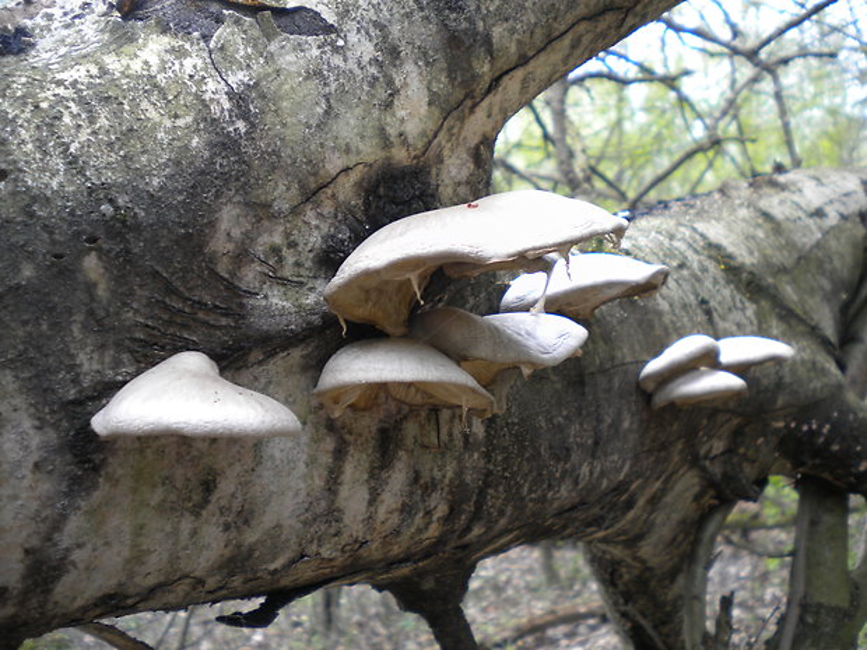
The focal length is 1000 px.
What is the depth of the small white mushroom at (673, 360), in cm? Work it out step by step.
Edges: (638, 378), (717, 342)
True size ~ 4.7 cm
Apparent size = sqrt((717 - 638)**2 + (378 - 342)**2) = 87 px
Distance from the camera = focal length * true size / apparent size = 1000 * 4.7 / 87 = 54.0 cm
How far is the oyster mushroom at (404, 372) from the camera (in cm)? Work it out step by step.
Edges: (315, 395), (485, 389)
True size ~ 6.4 cm
Apparent size = sqrt((485 - 315)**2 + (395 - 389)**2) = 170 px
Distance from the camera = focal length * true size / apparent size = 1000 * 6.4 / 170 = 37.6 cm
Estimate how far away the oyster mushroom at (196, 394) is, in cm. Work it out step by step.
Edges: (90, 419), (299, 419)
True size ~ 6.6 cm
Apparent size = 299 - 90 = 209 px
Distance from the camera = focal length * true size / apparent size = 1000 * 6.6 / 209 = 31.6 cm
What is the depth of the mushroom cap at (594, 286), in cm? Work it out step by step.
Edges: (509, 285), (663, 285)
True size ~ 7.3 cm
Apparent size = 663 - 509 = 154 px
Distance from the camera = focal length * true size / apparent size = 1000 * 7.3 / 154 = 47.4 cm
